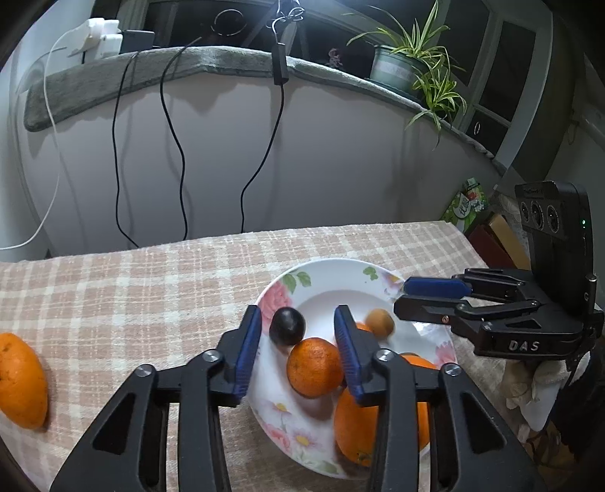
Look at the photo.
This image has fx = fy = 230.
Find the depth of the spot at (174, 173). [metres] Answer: 0.32
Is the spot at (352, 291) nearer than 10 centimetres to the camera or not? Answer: no
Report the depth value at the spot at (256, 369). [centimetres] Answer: 12
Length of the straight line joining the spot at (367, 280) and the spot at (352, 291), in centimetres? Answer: 2
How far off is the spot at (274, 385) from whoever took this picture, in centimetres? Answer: 13
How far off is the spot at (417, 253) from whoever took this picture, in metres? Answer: 0.30
